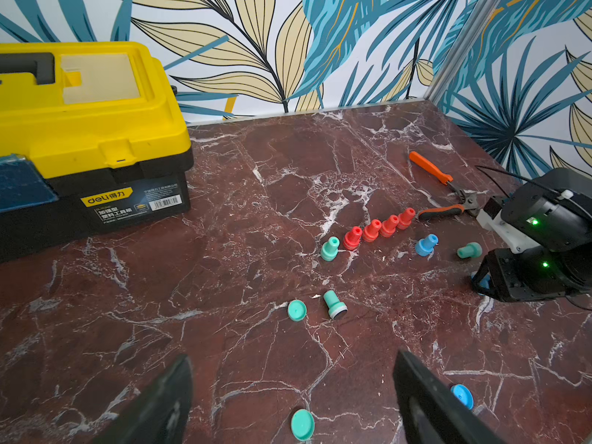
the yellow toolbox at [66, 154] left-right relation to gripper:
Left.
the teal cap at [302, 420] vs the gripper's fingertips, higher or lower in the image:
Lower.
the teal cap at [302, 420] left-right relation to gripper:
Right.
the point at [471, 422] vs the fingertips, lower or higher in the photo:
Lower.
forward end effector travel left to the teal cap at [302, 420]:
96 millimetres.
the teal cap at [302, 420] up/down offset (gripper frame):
Down by 233 millimetres.
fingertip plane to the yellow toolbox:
183 millimetres.
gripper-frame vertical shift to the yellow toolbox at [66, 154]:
Up by 32 millimetres.
